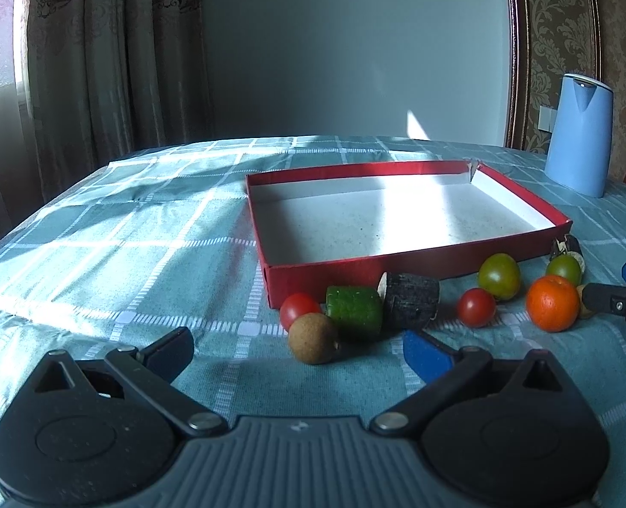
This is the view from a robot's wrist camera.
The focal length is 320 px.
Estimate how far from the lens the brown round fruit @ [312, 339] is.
6.0 inches
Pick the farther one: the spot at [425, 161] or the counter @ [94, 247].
the spot at [425, 161]
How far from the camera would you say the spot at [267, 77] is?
45.5 inches
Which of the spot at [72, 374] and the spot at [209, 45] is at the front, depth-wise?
the spot at [72, 374]
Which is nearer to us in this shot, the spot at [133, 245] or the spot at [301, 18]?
the spot at [133, 245]
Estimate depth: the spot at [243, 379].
6.1 inches
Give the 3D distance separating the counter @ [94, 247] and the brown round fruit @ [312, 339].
10.4 inches
